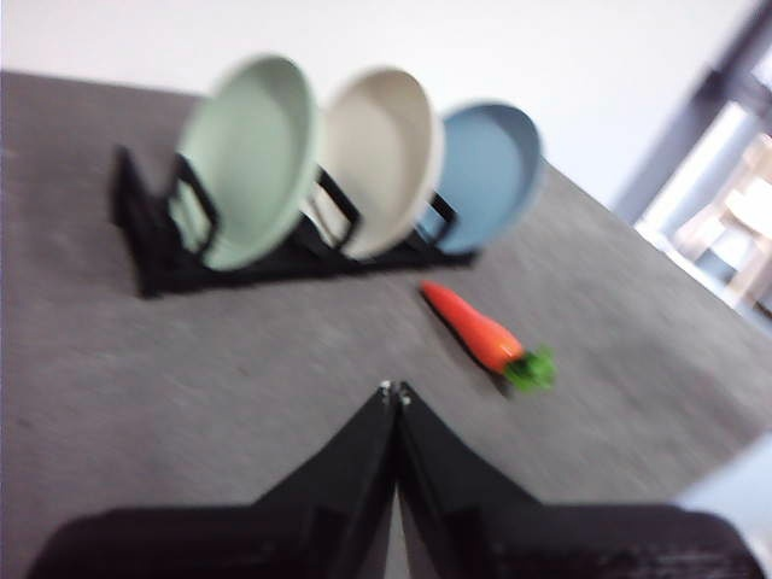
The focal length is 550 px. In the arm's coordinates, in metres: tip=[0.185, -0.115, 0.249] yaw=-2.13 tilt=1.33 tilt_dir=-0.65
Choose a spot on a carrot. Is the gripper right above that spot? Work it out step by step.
Carrot: at (489, 340)
Spot straight below the gripper: below the picture
Error right in the picture ≈ 0.178 m
Error up in the picture ≈ 0.325 m
Picture right, in the arm's axes = (cos(yaw), sin(yaw)) = (cos(-2.13), sin(-2.13)) = (-0.531, -0.848)
Picture up, in the arm's axes = (-sin(yaw), cos(yaw)) = (0.848, -0.531)
Move = error right × picture right + error up × picture up = 0.178 × (-0.531, -0.848) + 0.325 × (0.848, -0.531) = (0.181, -0.324) m
New position = tip + move = (0.185, -0.115) + (0.181, -0.324) = (0.366, -0.439) m
Distance to move = √(0.181² + (-0.324)²) = 0.371 m
Lined up (within 0.02 m)? 0.371 ≥ 0.02, so no
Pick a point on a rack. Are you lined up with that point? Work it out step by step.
Rack: at (167, 268)
Spot straight below the gripper: below the picture
Error right in the picture ≈ -0.128 m
Error up in the picture ≈ 0.299 m
Picture right, in the arm's axes = (cos(yaw), sin(yaw)) = (cos(-2.13), sin(-2.13)) = (-0.531, -0.848)
Picture up, in the arm's axes = (-sin(yaw), cos(yaw)) = (0.848, -0.531)
Move = error right × picture right + error up × picture up = -0.128 × (-0.531, -0.848) + 0.299 × (0.848, -0.531) = (0.322, -0.050) m
New position = tip + move = (0.185, -0.115) + (0.322, -0.050) = (0.507, -0.165) m
Distance to move = √(0.322² + (-0.050)²) = 0.326 m
Lined up (within 0.02 m)? 0.326 ≥ 0.02, so no
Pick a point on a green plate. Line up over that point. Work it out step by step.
Green plate: at (250, 139)
Spot straight below the gripper: below the picture
Error right in the picture ≈ -0.099 m
Error up in the picture ≈ 0.416 m
Picture right, in the arm's axes = (cos(yaw), sin(yaw)) = (cos(-2.13), sin(-2.13)) = (-0.531, -0.848)
Picture up, in the arm's axes = (-sin(yaw), cos(yaw)) = (0.848, -0.531)
Move = error right × picture right + error up × picture up = -0.099 × (-0.531, -0.848) + 0.416 × (0.848, -0.531) = (0.405, -0.137) m
New position = tip + move = (0.185, -0.115) + (0.405, -0.137) = (0.590, -0.252) m
Distance to move = √(0.405² + (-0.137)²) = 0.428 m
Lined up before the move (within 0.02 m)? 0.428 ≥ 0.02, so no
